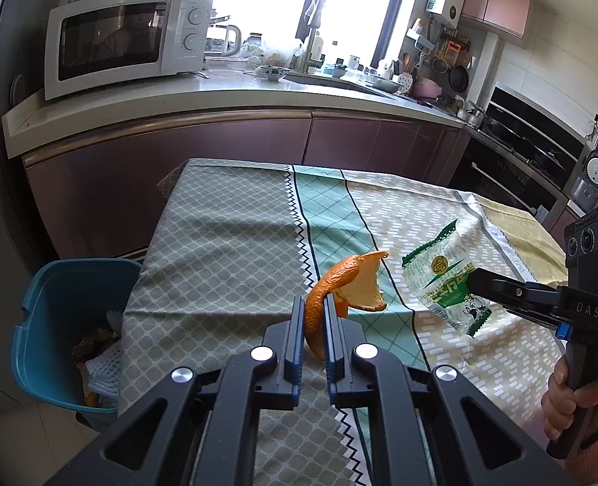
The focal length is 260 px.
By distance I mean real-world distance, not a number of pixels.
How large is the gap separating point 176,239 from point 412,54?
2.02m

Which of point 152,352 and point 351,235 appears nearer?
point 152,352

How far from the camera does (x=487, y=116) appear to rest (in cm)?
138.1

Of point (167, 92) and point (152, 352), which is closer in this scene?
point (152, 352)

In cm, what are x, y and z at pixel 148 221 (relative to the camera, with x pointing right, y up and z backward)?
(-36.1, 4.8, -54.5)

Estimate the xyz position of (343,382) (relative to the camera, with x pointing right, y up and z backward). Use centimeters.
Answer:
(1.3, -4.2, -6.9)

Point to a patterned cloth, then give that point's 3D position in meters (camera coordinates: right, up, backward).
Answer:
(233,259), at (-0.064, -0.016, -0.248)

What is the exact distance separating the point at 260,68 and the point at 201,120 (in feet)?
1.16

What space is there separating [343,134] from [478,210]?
49.3cm

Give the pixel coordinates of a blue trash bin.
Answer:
(62, 322)

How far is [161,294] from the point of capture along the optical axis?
19.9 centimetres

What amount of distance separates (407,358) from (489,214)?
1.543 ft

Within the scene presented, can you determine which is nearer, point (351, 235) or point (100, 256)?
point (351, 235)

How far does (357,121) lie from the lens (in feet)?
2.56

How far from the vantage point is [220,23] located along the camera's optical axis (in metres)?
0.68

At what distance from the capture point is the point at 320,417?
15.4cm

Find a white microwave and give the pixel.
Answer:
(123,40)

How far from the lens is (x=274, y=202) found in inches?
13.10

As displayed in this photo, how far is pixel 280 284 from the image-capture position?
237mm

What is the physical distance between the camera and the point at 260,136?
0.60 meters
